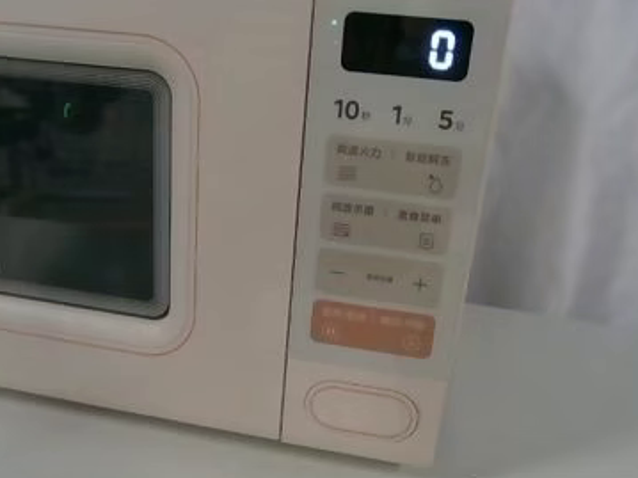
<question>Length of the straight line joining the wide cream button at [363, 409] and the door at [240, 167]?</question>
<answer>Around 136 millimetres</answer>
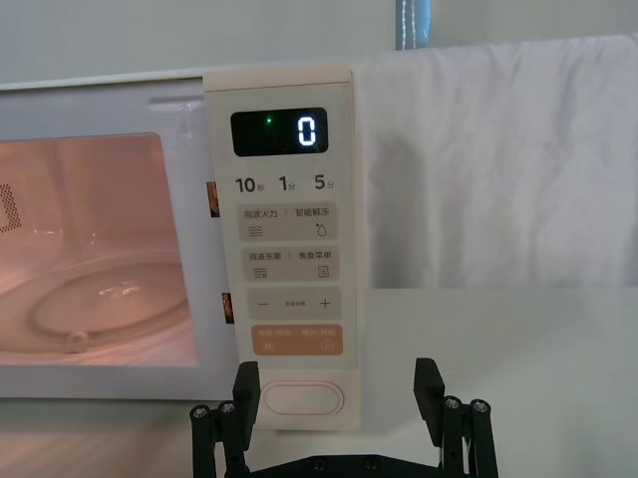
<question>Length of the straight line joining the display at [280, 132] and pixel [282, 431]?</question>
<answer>Around 219 millimetres</answer>
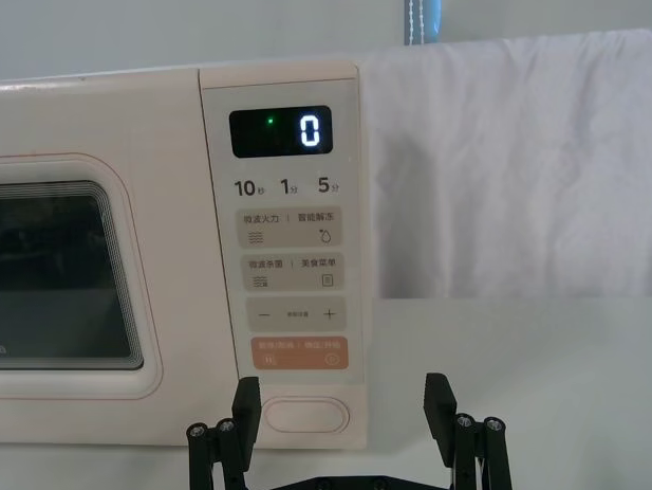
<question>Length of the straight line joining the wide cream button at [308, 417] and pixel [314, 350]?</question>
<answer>Around 51 millimetres</answer>
